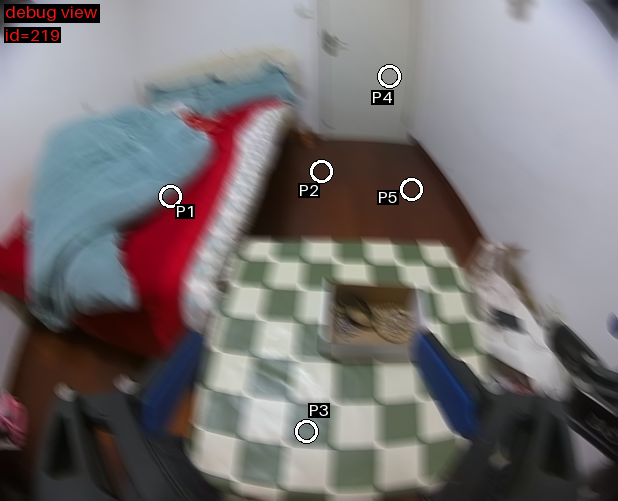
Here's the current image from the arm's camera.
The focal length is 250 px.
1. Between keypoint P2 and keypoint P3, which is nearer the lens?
keypoint P3
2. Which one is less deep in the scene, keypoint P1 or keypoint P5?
keypoint P1
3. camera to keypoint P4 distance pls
1.748 m
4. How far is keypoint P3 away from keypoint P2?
1.707 m
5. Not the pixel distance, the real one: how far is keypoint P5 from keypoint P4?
1.115 m
